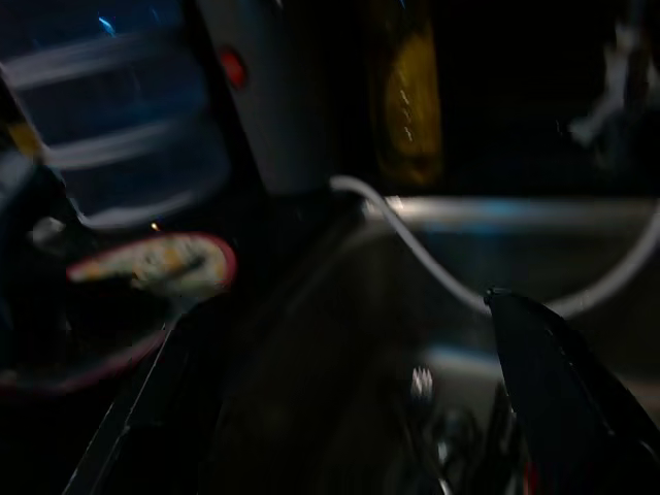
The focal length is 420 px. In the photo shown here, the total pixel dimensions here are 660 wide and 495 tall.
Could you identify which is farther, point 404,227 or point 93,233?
point 93,233

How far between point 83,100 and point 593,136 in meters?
0.535

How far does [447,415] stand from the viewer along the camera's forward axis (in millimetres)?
442

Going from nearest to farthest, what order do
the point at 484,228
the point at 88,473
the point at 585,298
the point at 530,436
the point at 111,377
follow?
the point at 88,473, the point at 530,436, the point at 111,377, the point at 585,298, the point at 484,228

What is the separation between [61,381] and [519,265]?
1.283 ft

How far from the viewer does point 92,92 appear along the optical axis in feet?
1.575

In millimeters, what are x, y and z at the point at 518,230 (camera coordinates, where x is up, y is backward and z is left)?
(9, -397, -181)

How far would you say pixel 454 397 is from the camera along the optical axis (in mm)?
458

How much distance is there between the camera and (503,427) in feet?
1.357

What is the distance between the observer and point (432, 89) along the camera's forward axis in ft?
1.434

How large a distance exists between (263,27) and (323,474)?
436 millimetres

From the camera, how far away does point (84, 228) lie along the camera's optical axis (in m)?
0.569

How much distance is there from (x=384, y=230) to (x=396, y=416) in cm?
20.0

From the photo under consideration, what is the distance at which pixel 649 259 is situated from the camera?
0.354m

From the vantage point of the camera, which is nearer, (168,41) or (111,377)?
(111,377)

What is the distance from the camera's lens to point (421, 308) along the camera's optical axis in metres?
0.468

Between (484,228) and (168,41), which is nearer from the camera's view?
(484,228)

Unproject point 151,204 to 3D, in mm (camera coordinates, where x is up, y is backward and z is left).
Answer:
(46, -543, 231)

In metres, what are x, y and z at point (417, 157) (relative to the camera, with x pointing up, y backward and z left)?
(0.093, -0.467, -0.099)

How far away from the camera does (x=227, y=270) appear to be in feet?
1.090

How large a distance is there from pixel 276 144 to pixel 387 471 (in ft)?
1.192

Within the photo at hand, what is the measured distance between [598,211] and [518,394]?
1.153 ft

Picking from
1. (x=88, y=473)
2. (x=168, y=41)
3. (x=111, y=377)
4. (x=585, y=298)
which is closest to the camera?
(x=88, y=473)
